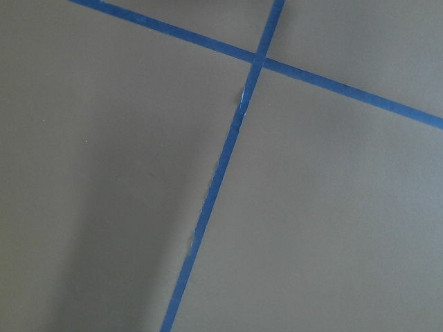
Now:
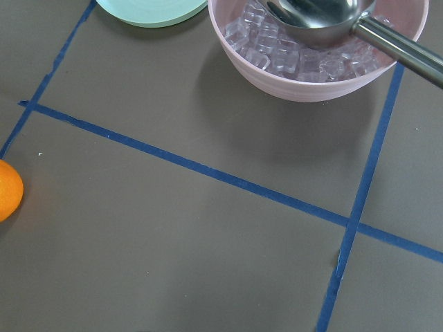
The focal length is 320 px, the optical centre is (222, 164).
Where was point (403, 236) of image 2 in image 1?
[309, 69]
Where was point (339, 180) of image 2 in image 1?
[247, 12]
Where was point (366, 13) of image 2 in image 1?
out of view
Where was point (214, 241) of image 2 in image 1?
[112, 84]
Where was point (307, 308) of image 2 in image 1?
[210, 145]
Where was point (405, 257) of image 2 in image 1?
[309, 91]
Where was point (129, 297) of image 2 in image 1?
[27, 146]
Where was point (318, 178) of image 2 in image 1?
[224, 9]
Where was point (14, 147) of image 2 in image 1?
out of view
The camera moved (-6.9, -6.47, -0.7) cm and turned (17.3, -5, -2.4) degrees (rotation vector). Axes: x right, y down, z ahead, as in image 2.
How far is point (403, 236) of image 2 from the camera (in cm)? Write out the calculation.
Same point in image 1: (309, 69)
Lens distortion: small
Corrected for the turn = (309, 69) rotated by (-17.3, 5, 2.4) degrees = (338, 171)
Shift in x = 338 − 403 = -65 px
Pixels from centre = 338 − 222 = 116 px
Depth = (focal length × move right − pixels from centre × move ahead) ÷ shift = (320 × (-6.9) − 116 × (-0.7)) ÷ (-65) = (-2208 − (-81.2)) ÷ (-65) = -2126.8 ÷ (-65) = 32.7 cm
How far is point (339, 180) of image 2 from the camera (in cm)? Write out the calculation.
Same point in image 1: (247, 12)
Lens distortion: small
Corrected for the turn = (247, 12) rotated by (-17.3, 5, 2.4) degrees = (276, 119)
Shift in x = 276 − 339 = -63 px
Pixels from centre = 276 − 222 = 54 px
Depth = (focal length × move right − pixels from centre × move ahead) ÷ shift = (320 × (-6.9) − 54 × (-0.7)) ÷ (-63) = (-2208 − (-37.8)) ÷ (-63) = -2170.2 ÷ (-63) = 34.4 cm
